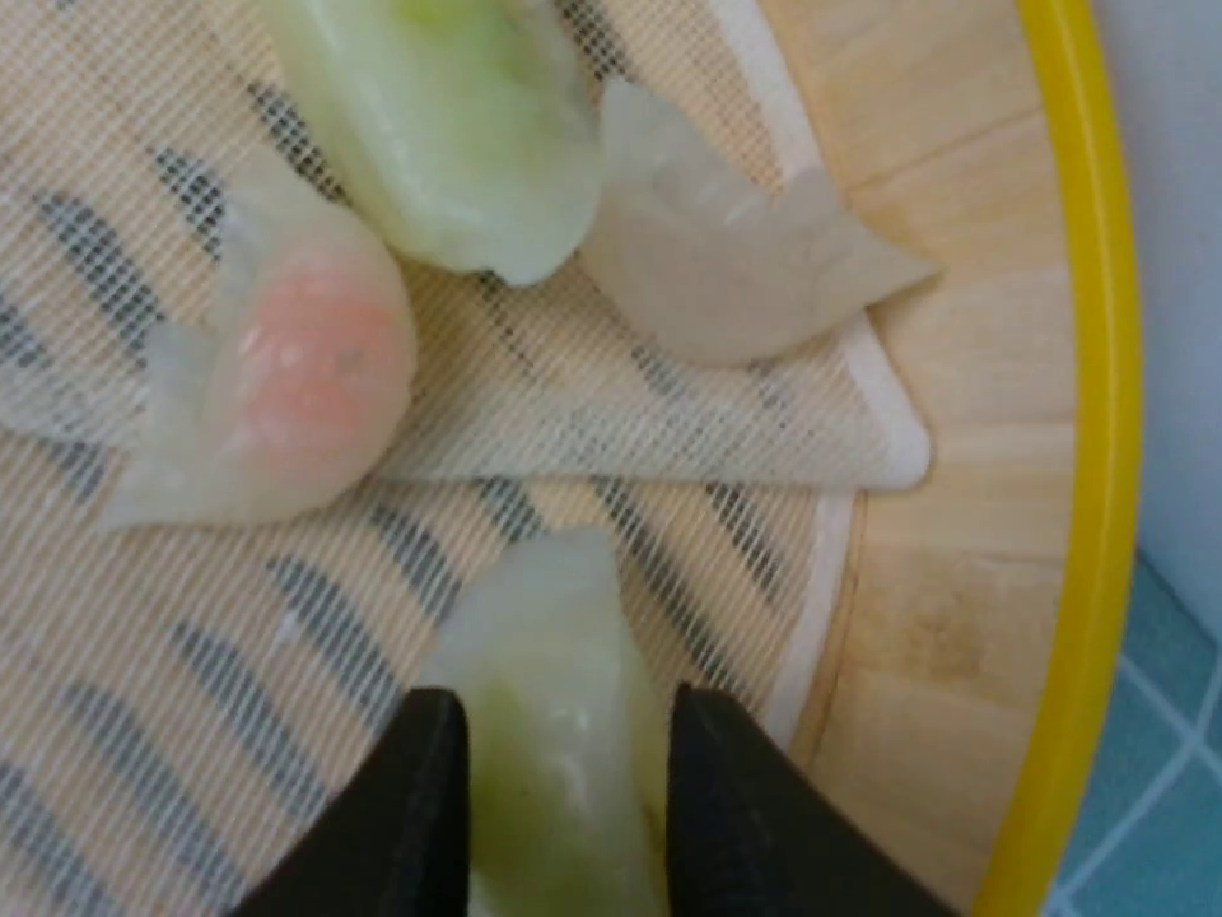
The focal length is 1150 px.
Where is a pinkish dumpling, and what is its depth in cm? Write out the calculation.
Location: (298, 368)
Edges: (198, 523), (363, 224)
Size in pixels = √((363 − 198)² + (523 − 224)²) = 342 px
True size ≈ 4.0 cm
Depth = focal length × true size ÷ size in pixels = 1150 × 4.0 ÷ 342 = 13.5 cm
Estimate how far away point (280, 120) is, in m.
0.139
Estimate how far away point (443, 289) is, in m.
0.145
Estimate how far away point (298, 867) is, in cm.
8.3
